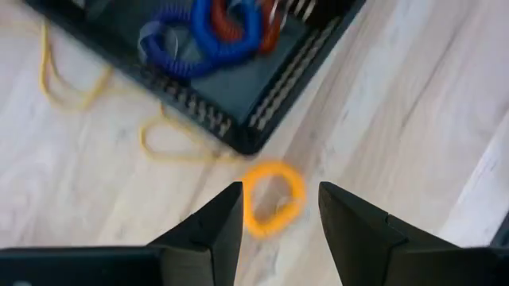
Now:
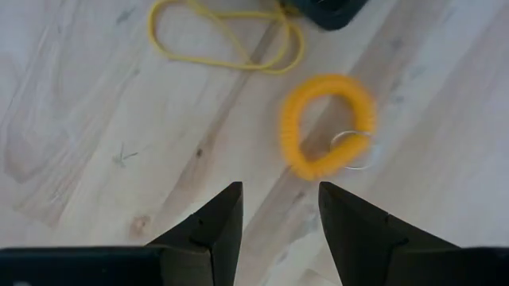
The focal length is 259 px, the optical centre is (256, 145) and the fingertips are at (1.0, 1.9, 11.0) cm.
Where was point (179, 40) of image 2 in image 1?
[161, 146]
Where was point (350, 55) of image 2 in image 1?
[281, 147]
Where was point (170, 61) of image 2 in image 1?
[156, 160]
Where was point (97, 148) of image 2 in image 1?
[104, 227]
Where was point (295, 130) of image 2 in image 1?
[249, 201]
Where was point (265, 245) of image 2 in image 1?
out of view
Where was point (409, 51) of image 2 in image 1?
[323, 139]
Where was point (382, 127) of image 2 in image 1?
[312, 192]
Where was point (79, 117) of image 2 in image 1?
[90, 205]
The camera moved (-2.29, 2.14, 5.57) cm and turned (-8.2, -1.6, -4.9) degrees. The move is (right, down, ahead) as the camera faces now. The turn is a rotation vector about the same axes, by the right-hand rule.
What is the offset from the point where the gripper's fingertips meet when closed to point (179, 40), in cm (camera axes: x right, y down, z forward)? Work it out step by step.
In image 1: (161, 146)
Lens distortion: small
With the camera's turn undone = (161, 146) rotated by (8.2, 1.6, 4.9) degrees = (170, 101)
Shift in y = 101 - 40 = 61 px
Pixels from centre = 101 - 145 = -44 px
Depth = (focal length · move down - pixels from centre · move ahead) / shift = (259 · 2.14 - (-44) · 5.57) / 61 = (554.26 - (-245.08)) / 61 = 799.34 / 61 = 13.1 cm
Right of the camera = (x - centre x) · depth / focal length = (179 - 256) · 13.1 / 259 = -3.9 cm
Down from the camera = (y - centre y) · depth / focal length = (40 - 145) · 13.1 / 259 = -5.3 cm
From the fingertips = (right, down, depth) - fingertips = (-3.9, -5.3, 13.1) - (1.0, 1.9, 11.0) = (-4.9, -7.2, 2.1) cm
Between the fingers? no
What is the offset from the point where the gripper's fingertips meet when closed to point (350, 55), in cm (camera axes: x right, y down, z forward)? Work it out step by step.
In image 1: (281, 147)
Lens distortion: small
With the camera's turn undone = (281, 147) rotated by (8.2, 1.6, 4.9) degrees = (290, 112)
Shift in x = 290 - 350 = -60 px
Pixels from centre = 290 - 256 = 34 px
Depth = (focal length · move right - pixels from centre · move ahead) / shift = (259 · (-2.29) - 34 · 5.57) / (-60) = (-593.11 - 189.38) / (-60) = -782.49 / (-60) = 13.0 cm
Right of the camera = (x - centre x) · depth / focal length = (350 - 256) · 13.0 / 259 = 4.7 cm
Down from the camera = (y - centre y) · depth / focal length = (55 - 145) · 13.0 / 259 = -4.5 cm
From the fingertips = (right, down, depth) - fingertips = (4.7, -4.5, 13.0) - (1.0, 1.9, 11.0) = (3.7, -6.4, 2.0) cm
Between the fingers? no
